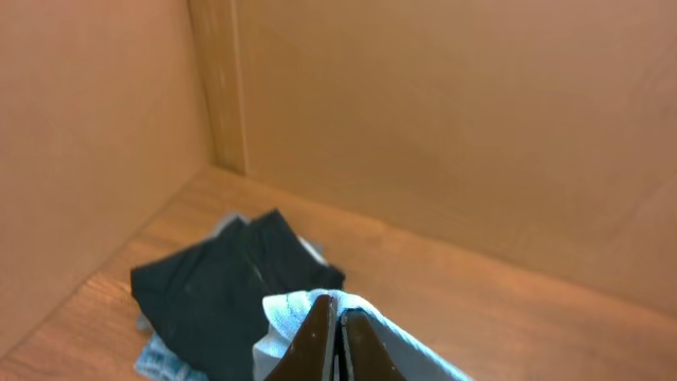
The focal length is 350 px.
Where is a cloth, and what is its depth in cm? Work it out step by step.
Position in the image: (201, 290)
Opposite edges: (168, 348), (288, 226)
Size in pixels = √((288 − 168)² + (348 − 226)²) = 171 px
Real size ≈ 26.6 cm
Depth = focal length × real size ÷ size in pixels = 350 × 26.6 ÷ 171 = 54.4 cm
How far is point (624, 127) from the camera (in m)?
0.55
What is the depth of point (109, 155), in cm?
60.6
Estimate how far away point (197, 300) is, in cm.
54.2
